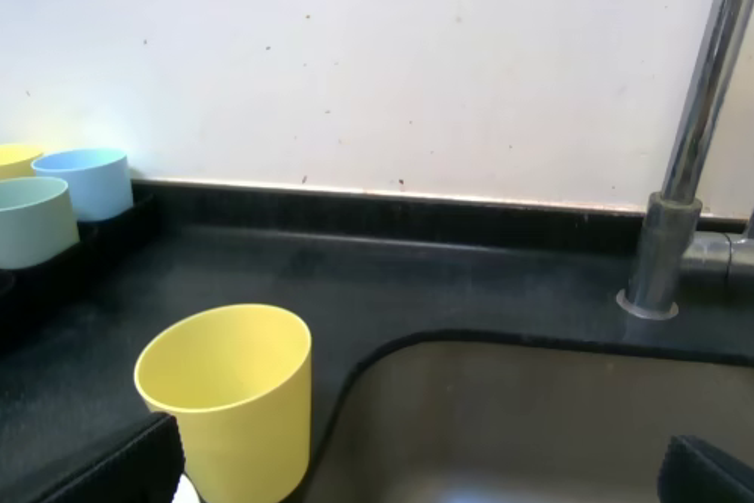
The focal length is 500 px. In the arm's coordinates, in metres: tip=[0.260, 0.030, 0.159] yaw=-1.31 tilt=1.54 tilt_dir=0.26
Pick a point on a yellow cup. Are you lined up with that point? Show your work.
Yellow cup: at (222, 369)
Going straight down, the gripper lands: below the image
Offset right in the image ≈ -0.110 m
Offset up in the image ≈ 0.134 m
Image right, in the arm's axes = (cos(yaw), sin(yaw)) = (cos(-1.31), sin(-1.31)) = (0.258, -0.966)
Image up, in the arm's axes = (-sin(yaw), cos(yaw)) = (0.966, 0.258)
Move = offset right × image right + offset up × image up = -0.110 × (0.258, -0.966) + 0.134 × (0.966, 0.258) = (0.101, 0.141) m
Target = tip + move = (0.260, 0.030) + (0.101, 0.141) = (0.361, 0.171) m
Length of the move = √(0.101² + 0.141²) = 0.173 m
Lined up (within 0.02 m)? 0.173 ≥ 0.02, so no
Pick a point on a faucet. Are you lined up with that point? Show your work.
Faucet: at (680, 249)
Going straight down, the gripper lands: below the image
Offset right in the image ≈ 0.188 m
Offset up in the image ≈ 0.267 m
Image right, in the arm's axes = (cos(yaw), sin(yaw)) = (cos(-1.31), sin(-1.31)) = (0.258, -0.966)
Image up, in the arm's axes = (-sin(yaw), cos(yaw)) = (0.966, 0.258)
Move = offset right × image right + offset up × image up = 0.188 × (0.258, -0.966) + 0.267 × (0.966, 0.258) = (0.306, -0.113) m
Target = tip + move = (0.260, 0.030) + (0.306, -0.113) = (0.566, -0.083) m
Length of the move = √(0.306² + (-0.113)²) = 0.326 m
Lined up (within 0.02 m)? 0.326 ≥ 0.02, so no
